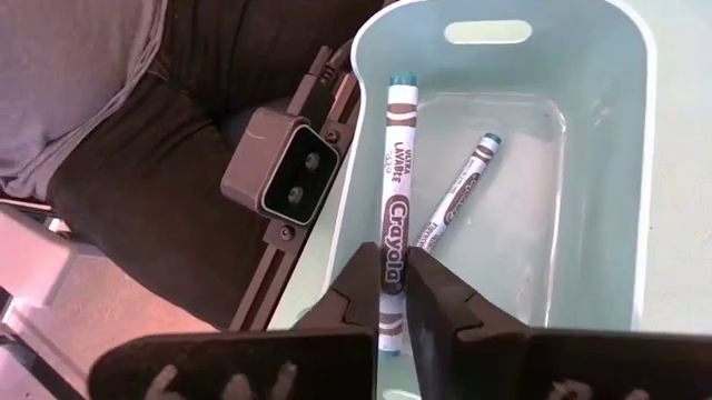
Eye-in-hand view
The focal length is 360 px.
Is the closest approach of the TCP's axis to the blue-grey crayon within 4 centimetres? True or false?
true

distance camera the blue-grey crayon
10.4 centimetres

